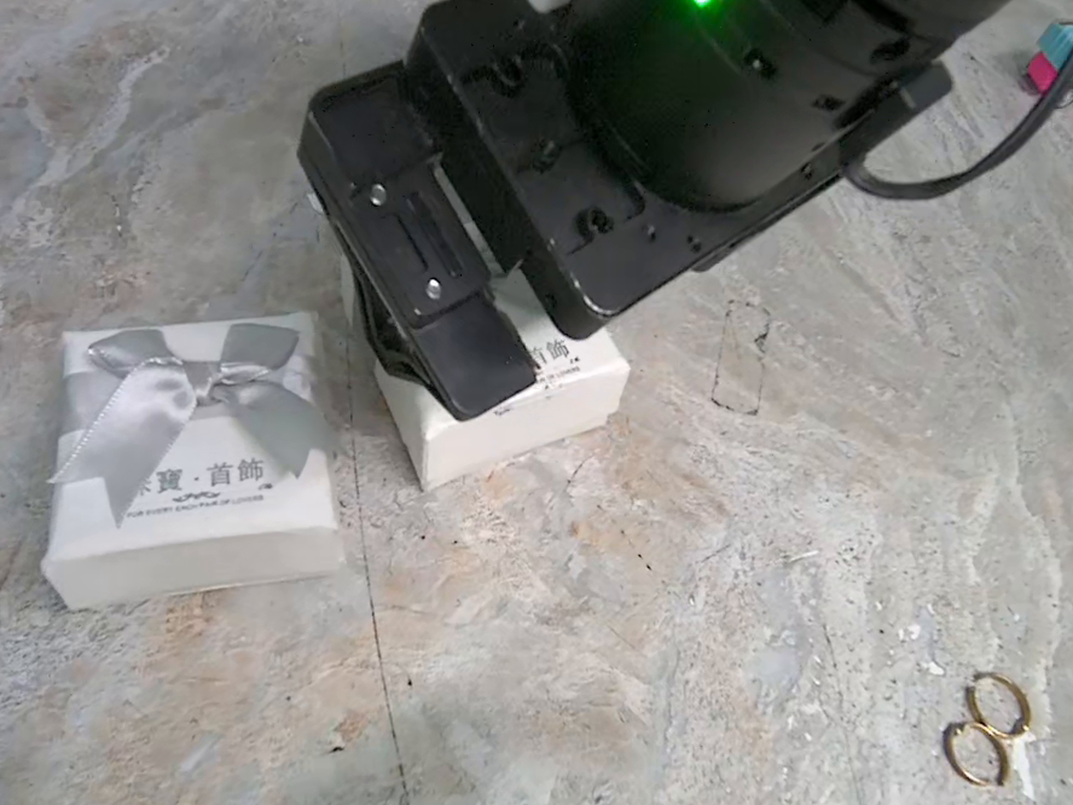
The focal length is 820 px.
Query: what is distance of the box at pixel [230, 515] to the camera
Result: 21.9 cm
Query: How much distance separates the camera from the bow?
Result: 22.8 cm
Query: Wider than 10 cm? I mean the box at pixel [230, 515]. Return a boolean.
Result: False
